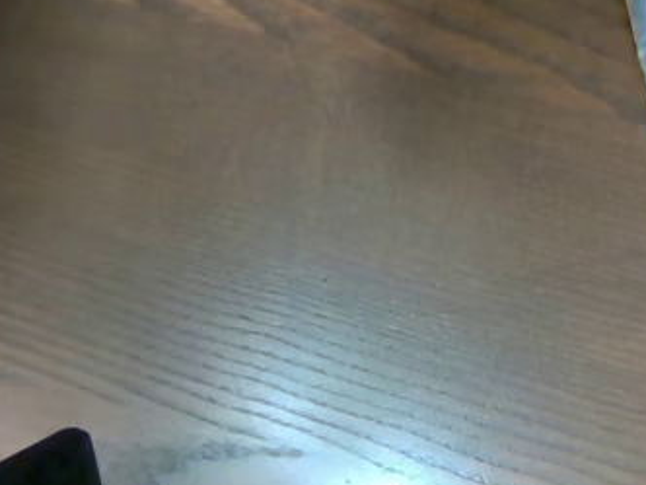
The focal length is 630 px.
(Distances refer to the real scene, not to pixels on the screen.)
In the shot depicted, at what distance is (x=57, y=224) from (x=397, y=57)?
17.6 centimetres

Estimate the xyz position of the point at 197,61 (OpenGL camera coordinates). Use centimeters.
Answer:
(-5.6, 8.2, -29.5)

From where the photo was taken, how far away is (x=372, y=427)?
293 millimetres

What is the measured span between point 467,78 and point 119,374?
0.697ft

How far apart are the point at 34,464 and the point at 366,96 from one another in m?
0.227

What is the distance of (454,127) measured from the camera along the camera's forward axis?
279mm

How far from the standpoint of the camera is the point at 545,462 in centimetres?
28.2

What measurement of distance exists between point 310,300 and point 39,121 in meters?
0.151

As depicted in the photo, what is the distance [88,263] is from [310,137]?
0.120 meters

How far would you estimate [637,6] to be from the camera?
251 millimetres

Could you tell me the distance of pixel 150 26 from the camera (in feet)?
0.976

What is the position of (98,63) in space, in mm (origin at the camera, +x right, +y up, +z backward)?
(-102, 82, -302)

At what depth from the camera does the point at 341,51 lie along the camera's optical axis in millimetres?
285

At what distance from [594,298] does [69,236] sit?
245 mm

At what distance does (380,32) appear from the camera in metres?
0.282

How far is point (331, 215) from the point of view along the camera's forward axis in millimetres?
290

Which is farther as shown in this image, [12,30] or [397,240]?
[12,30]

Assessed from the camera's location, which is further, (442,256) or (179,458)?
(179,458)

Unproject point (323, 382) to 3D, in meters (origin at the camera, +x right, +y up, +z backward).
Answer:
(0.001, -0.065, -0.296)

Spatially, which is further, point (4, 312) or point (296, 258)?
point (4, 312)

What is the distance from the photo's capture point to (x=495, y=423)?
0.285 meters
